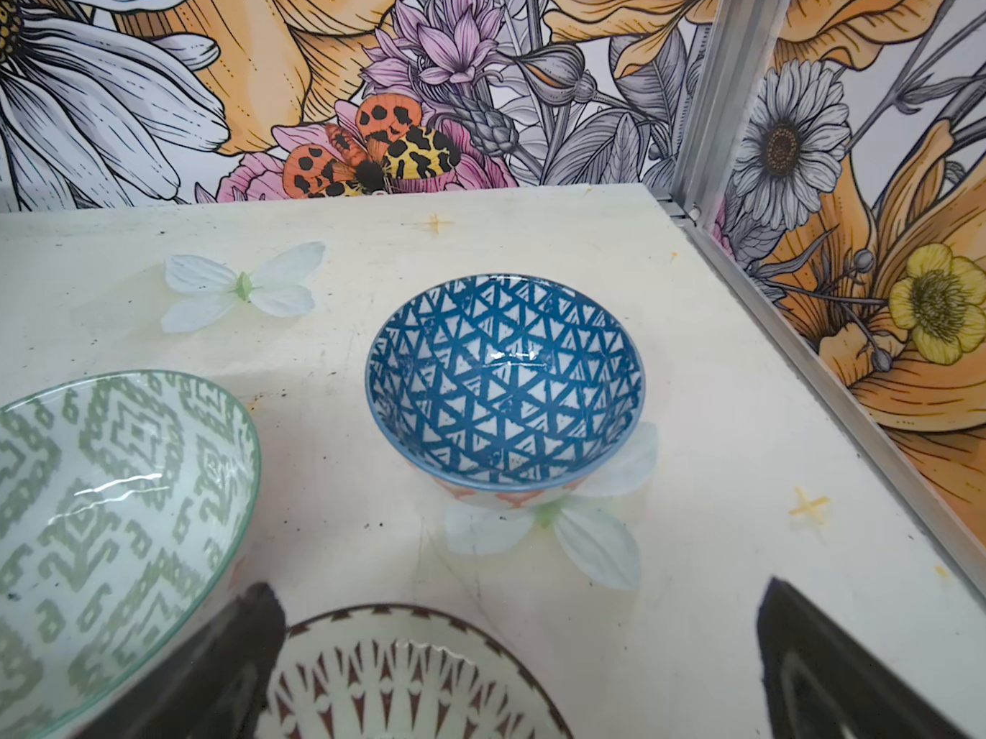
Up or down, and how much, to bring the fingers in line with the black-white lattice bowl at 408,681 in the wrist camera picture? Answer in a sentence.
Answer: Aligning the fingers with the black-white lattice bowl at 408,681, as seen in the wrist camera, takes a vertical move of 5.7 cm down.
Work out how far the gripper fingertips are from the dark blue geometric bowl at 504,377. Answer in a sentence.
Answer: The dark blue geometric bowl at 504,377 sits 16.2 cm from the gripper's fingertips.
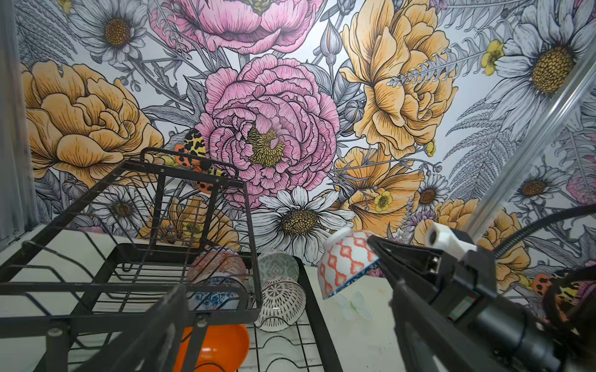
Work out how far the gripper fingertips are from the orange-white bowl at 345,267. Answer in a sentence.
Answer: The orange-white bowl at 345,267 sits 16.2 cm from the gripper's fingertips.
